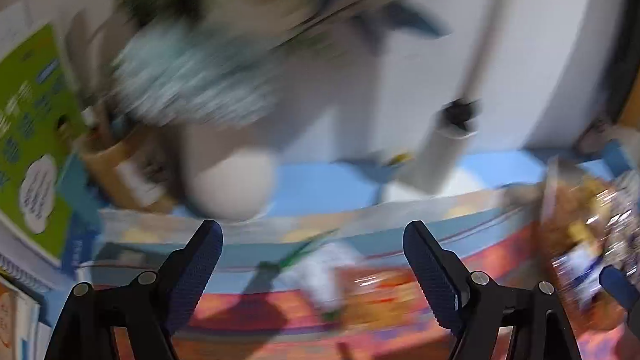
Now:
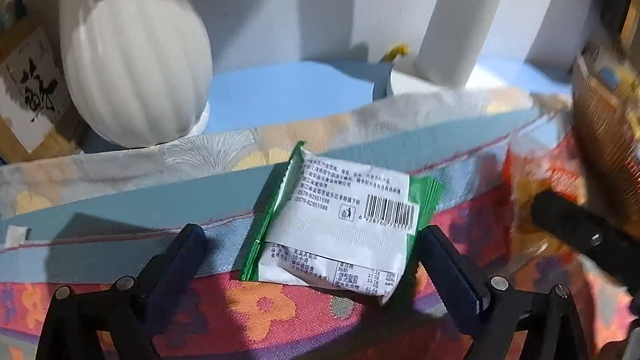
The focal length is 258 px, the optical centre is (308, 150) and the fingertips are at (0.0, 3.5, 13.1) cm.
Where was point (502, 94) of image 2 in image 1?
[472, 197]
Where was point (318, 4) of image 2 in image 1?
[348, 128]
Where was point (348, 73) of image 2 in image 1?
[364, 172]
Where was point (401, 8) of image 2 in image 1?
[407, 129]
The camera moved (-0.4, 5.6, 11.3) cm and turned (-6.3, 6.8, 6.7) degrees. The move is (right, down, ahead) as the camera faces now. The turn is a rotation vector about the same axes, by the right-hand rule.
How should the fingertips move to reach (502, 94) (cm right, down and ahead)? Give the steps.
In image 1: (472, 197)
Lens distortion: too large to triangulate
Estimated depth ≈ 17.6 cm
Right of the camera ≈ 17.1 cm
Down from the camera ≈ -5.0 cm
From the fingertips = (right, down, depth) - fingertips = (17.1, -5.0, 17.6) - (0.0, 3.5, 13.1) = (17.1, -8.5, 4.5) cm
Is that point where the fingertips would close? no
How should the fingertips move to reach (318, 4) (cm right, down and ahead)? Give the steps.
In image 1: (348, 128)
Lens distortion: too large to triangulate
Estimated depth ≈ 18.5 cm
Right of the camera ≈ 0.8 cm
Down from the camera ≈ -11.9 cm
From the fingertips = (right, down, depth) - fingertips = (0.8, -11.9, 18.5) - (0.0, 3.5, 13.1) = (0.8, -15.4, 5.4) cm
Is that point where the fingertips would close? no
